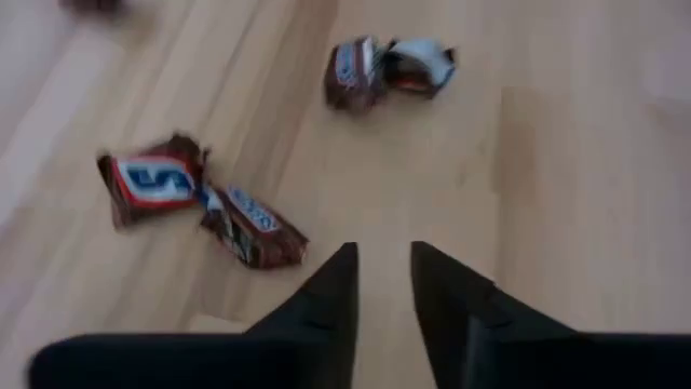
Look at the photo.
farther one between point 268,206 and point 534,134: point 534,134
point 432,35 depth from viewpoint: 22.4 centimeters
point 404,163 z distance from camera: 18.9 centimeters
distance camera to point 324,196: 17.9 centimeters
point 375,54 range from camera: 18.5 centimeters
